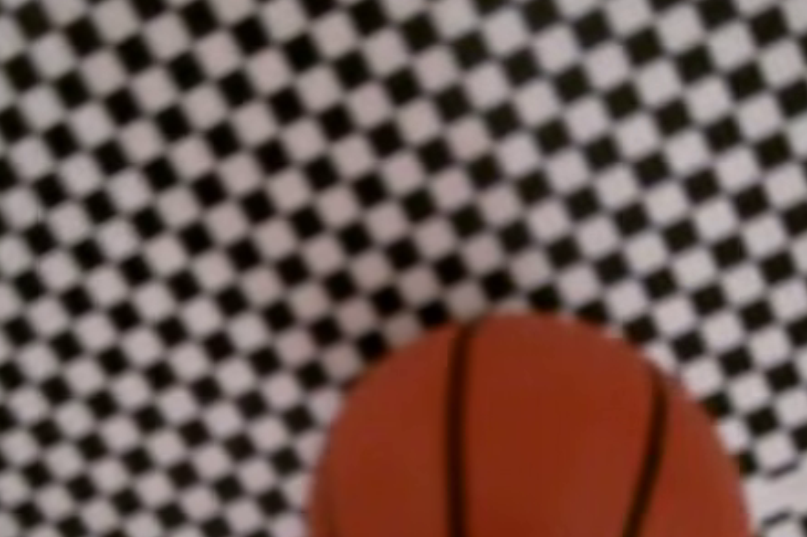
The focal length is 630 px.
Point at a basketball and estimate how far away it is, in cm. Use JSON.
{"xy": [534, 515], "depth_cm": 6.8}
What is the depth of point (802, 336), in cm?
12.3
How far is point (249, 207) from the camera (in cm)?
12.1
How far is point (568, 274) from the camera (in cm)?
12.2
